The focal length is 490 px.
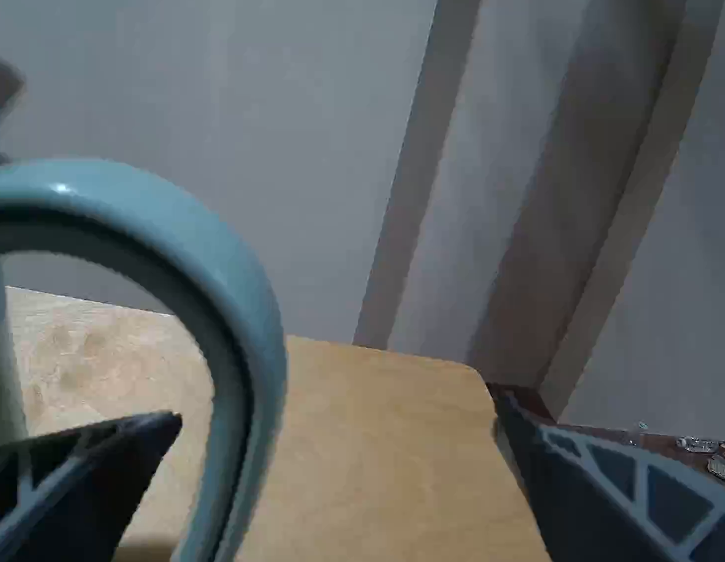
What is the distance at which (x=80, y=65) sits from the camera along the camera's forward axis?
1.284 metres

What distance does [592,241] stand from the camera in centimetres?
163.2

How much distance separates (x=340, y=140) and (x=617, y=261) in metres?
0.959

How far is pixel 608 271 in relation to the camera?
1.561 m

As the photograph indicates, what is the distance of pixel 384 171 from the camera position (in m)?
1.292

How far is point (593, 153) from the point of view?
1.512m

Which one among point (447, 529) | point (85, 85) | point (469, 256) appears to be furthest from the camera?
point (469, 256)

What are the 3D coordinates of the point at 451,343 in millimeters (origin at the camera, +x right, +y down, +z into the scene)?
(322, 226, 1752)

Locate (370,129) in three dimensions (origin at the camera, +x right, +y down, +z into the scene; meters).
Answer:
(0.024, -0.394, 1.246)

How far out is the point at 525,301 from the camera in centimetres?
170.6

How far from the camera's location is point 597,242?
64.27 inches

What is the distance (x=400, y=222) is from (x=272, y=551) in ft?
4.510

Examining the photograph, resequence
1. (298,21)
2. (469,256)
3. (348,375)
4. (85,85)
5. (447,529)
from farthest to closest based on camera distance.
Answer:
(469,256), (85,85), (298,21), (348,375), (447,529)

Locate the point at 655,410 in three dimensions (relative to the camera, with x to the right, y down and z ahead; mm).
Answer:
(1066, 468, 1694)

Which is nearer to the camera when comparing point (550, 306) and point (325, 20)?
point (325, 20)

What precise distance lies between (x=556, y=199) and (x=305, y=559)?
60.57 inches

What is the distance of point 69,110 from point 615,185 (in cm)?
173.2

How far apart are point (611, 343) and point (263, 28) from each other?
1408mm

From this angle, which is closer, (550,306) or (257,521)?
(257,521)

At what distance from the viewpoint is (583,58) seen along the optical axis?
1.395 m

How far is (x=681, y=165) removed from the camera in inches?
52.80

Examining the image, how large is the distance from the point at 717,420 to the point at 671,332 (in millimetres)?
539
